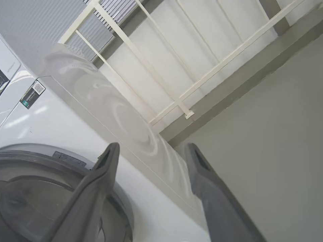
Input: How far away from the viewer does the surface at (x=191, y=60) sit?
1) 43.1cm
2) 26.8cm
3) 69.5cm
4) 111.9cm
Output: 4
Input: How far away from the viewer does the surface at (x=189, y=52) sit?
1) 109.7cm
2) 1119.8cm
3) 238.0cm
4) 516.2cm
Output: 1
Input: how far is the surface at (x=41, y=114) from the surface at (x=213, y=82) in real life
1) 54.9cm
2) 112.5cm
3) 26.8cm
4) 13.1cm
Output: 2
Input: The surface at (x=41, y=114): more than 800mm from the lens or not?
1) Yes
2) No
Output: 2
